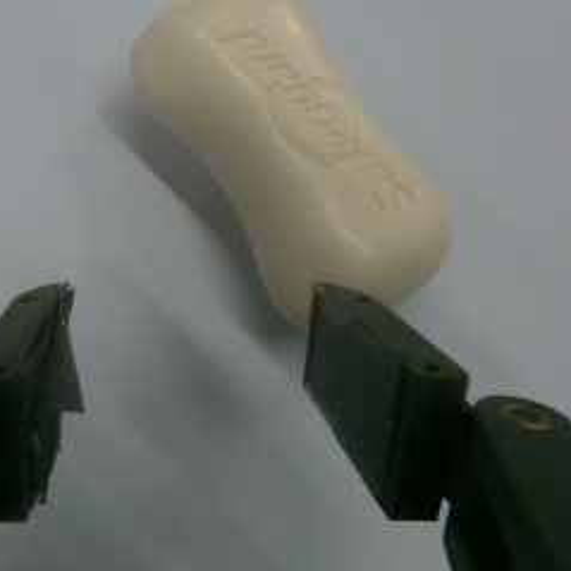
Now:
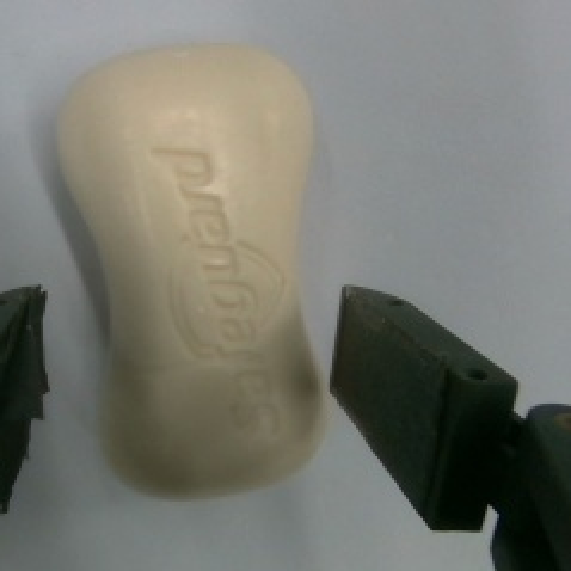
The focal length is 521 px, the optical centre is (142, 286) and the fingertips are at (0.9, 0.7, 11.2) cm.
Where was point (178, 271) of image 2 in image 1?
[279, 111]
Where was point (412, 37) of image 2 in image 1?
out of view
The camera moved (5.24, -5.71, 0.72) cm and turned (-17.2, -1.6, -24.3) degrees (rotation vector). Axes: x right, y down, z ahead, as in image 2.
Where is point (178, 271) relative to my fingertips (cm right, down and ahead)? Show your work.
Match in image 1: (279, 111)
Lens distortion: small
With the camera's turn undone = (279, 111) rotated by (17.2, 1.6, 24.3) degrees = (421, 6)
Disparity in y = 6 - 271 = -265 px
Pixels from centre = 6 - 286 = -280 px
Depth = (focal length * move down - pixels from centre * move ahead) / disparity = (521 * (-5.71) - (-280) * 0.72) / (-265) = (-2974.91 - (-201.6)) / (-265) = -2773.31 / (-265) = 10.5 cm
Right of the camera = (x - centre x) * depth / focal length = (178 - 142) * 10.5 / 521 = 0.7 cm
Down from the camera = (y - centre y) * depth / focal length = (271 - 286) * 10.5 / 521 = -0.3 cm
From the fingertips = (right, down, depth) - fingertips = (0.7, -0.3, 10.5) - (0.9, 0.7, 11.2) = (-0.2, -1.0, -0.7) cm
Between the fingers? maybe
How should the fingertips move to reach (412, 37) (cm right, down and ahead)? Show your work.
Match in image 1: out of view, so can't triangulate
Estimated depth ~ 13.1 cm
Right of the camera = (x - centre x) * depth / focal length = (412 - 142) * 13.1 / 521 = 6.8 cm
Down from the camera = (y - centre y) * depth / focal length = (37 - 286) * 13.1 / 521 = -6.3 cm
From the fingertips = (right, down, depth) - fingertips = (6.8, -6.3, 13.1) - (0.9, 0.7, 11.2) = (5.9, -7.0, 1.9) cm
Between the fingers? no
